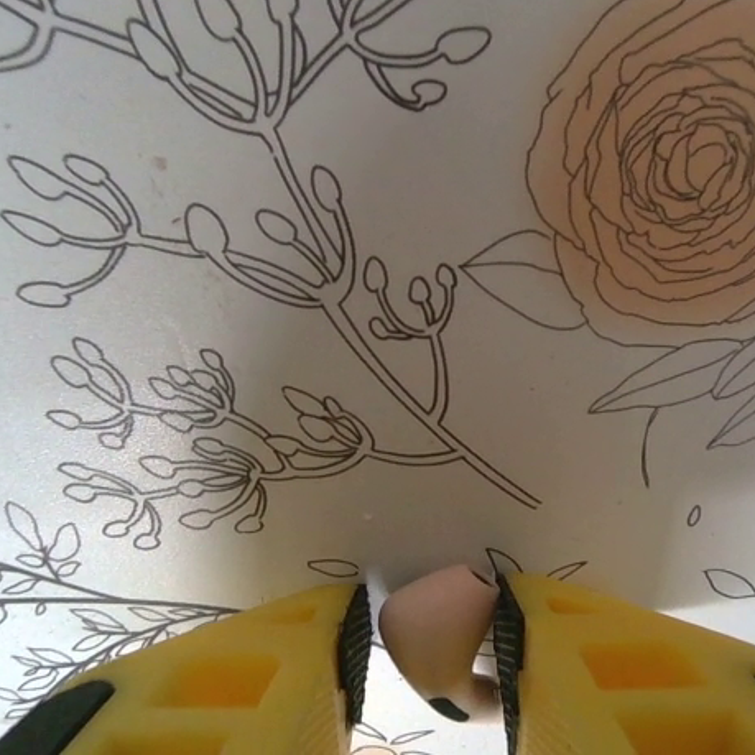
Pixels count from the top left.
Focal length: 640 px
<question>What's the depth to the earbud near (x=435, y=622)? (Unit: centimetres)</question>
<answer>8.7 centimetres.</answer>
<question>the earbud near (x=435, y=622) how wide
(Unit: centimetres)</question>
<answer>1.3 centimetres.</answer>
